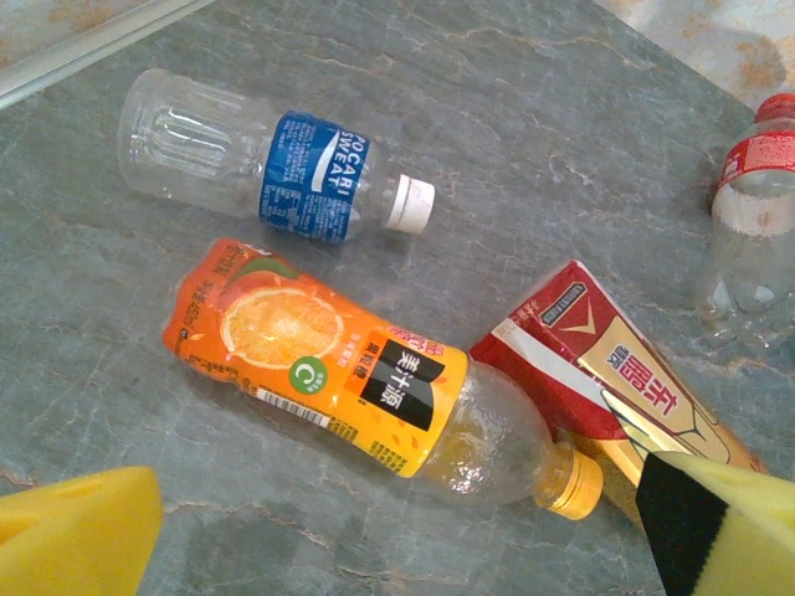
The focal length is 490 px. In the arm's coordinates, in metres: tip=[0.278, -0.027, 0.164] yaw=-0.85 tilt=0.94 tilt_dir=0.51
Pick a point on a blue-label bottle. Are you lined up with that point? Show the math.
Blue-label bottle: pixel (280, 174)
Where the gripper would land if it went straight down: (310, 514)
Error right in the image: about -0.031 m
Error up in the image: about 0.151 m
Image right, in the arm's axes = (cos(yaw), sin(yaw)) = (cos(-0.85), sin(-0.85)) = (0.660, -0.751)
Image up, in the arm's axes = (-sin(yaw), cos(yaw)) = (0.751, 0.660)
Move = error right * image right + error up * image up = -0.031 * (0.660, -0.751) + 0.151 * (0.751, 0.660) = (0.093, 0.123) m
New position = tip + move = (0.278, -0.027) + (0.093, 0.123) = (0.371, 0.096) m
Distance to move = sqrt(0.093^2 + 0.123^2) = 0.154 m
Lined up (within 0.02 m)? 0.154 >= 0.02, so no
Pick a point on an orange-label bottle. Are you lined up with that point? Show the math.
Orange-label bottle: pixel (360, 373)
Where the gripper would land if it went straight down: (310, 514)
Error right in the image: about 0.011 m
Error up in the image: about 0.052 m
Image right, in the arm's axes = (cos(yaw), sin(yaw)) = (cos(-0.85), sin(-0.85)) = (0.660, -0.751)
Image up, in the arm's axes = (-sin(yaw), cos(yaw)) = (0.751, 0.660)
Move = error right * image right + error up * image up = 0.011 * (0.660, -0.751) + 0.052 * (0.751, 0.660) = (0.046, 0.026) m
New position = tip + move = (0.278, -0.027) + (0.046, 0.026) = (0.324, -0.001) m
Distance to move = sqrt(0.046^2 + 0.026^2) = 0.053 m
Lined up (within 0.02 m)? 0.053 >= 0.02, so no
